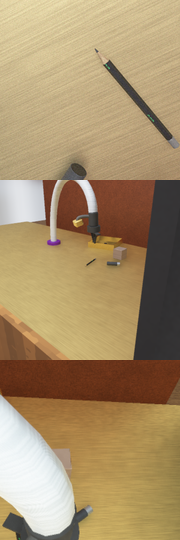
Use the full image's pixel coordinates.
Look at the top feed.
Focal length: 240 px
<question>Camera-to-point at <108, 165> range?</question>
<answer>About 24.3 centimetres</answer>
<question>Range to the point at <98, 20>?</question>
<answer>About 20.0 centimetres</answer>
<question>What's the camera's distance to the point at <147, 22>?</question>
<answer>About 20.2 centimetres</answer>
